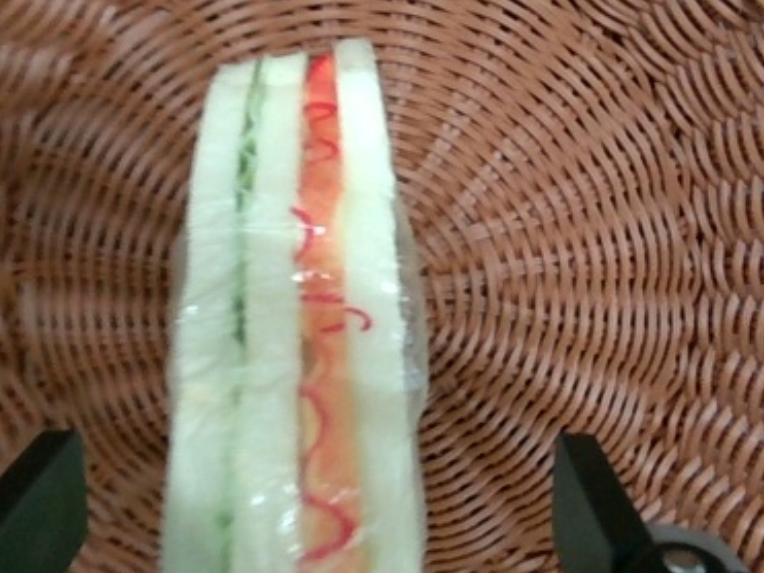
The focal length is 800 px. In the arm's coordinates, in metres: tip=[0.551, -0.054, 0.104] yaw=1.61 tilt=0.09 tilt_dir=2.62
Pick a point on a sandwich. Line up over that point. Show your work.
Sandwich: pixel (297, 363)
Spot straight below the gripper: (325, 446)
Error right in the image ≈ -0.005 m
Error up in the image ≈ 0.017 m
Image right, in the arm's axes = (cos(yaw), sin(yaw)) = (cos(1.61), sin(1.61)) = (-0.039, 0.999)
Image up, in the arm's axes = (-sin(yaw), cos(yaw)) = (-0.999, -0.039)
Move = error right * image right + error up * image up = -0.005 * (-0.039, 0.999) + 0.017 * (-0.999, -0.039) = (-0.017, -0.006) m
Target = tip + move = (0.551, -0.054) + (-0.017, -0.006) = (0.534, -0.060) m
Length of the move = sqrt((-0.017)^2 + (-0.006)^2) = 0.018 m
Lined up before moving (within 0.02 m)? 0.018 < 0.02, so yes
